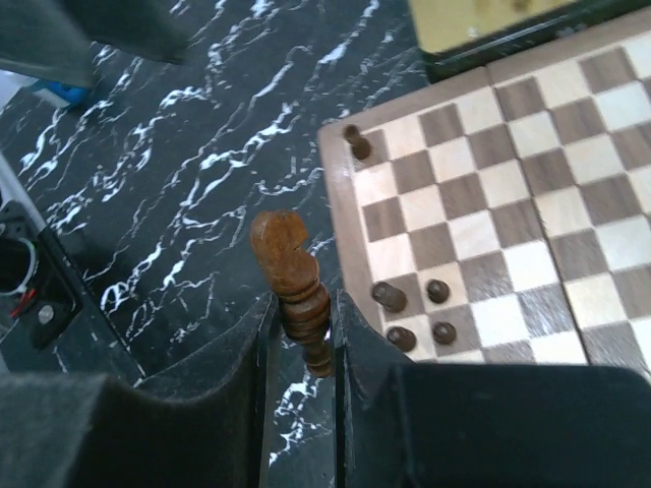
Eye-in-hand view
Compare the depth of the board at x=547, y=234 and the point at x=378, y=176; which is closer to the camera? board at x=547, y=234
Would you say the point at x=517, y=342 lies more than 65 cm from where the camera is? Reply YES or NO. NO
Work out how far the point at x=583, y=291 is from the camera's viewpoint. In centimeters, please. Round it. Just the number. 27
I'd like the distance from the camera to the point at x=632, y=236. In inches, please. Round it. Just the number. 11
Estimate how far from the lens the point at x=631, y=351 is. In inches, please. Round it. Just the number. 10
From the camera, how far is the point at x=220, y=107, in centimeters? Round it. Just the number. 46
